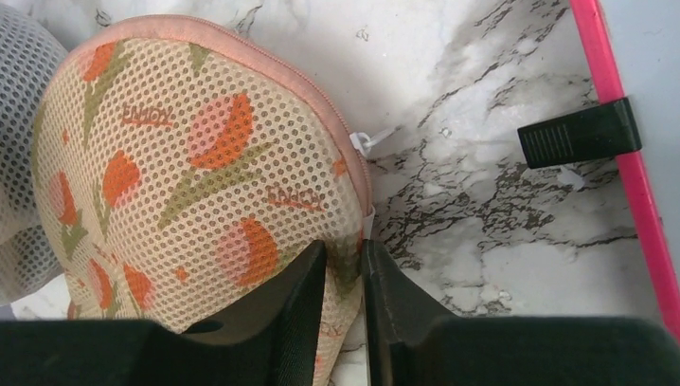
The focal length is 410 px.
[request] How much more depth does the spot at pixel [31, 182] have than the spot at pixel [169, 301]?
[reply] Roughly 3.3cm farther from the camera.
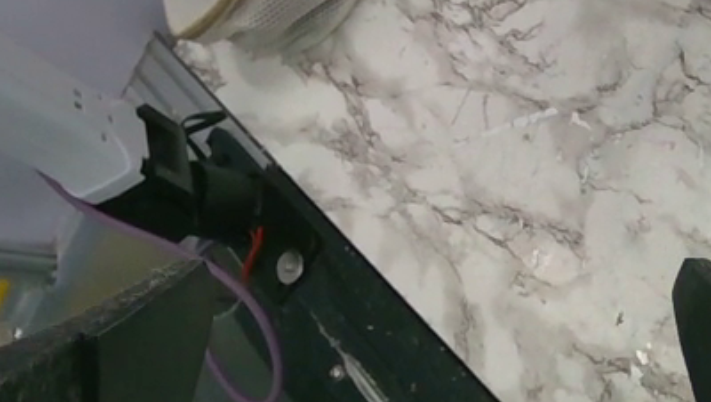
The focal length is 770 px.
[request] How much more depth does the spot at pixel [224, 260] have than the spot at pixel [391, 349]?
[reply] Roughly 15.4cm farther from the camera.
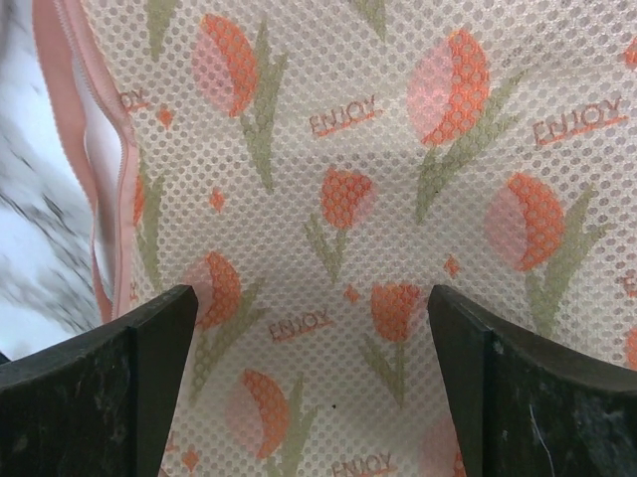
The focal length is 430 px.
[request] How much more depth does the spot at pixel [588, 336] have than the spot at pixel [591, 419]?
[reply] Roughly 6.6cm farther from the camera.
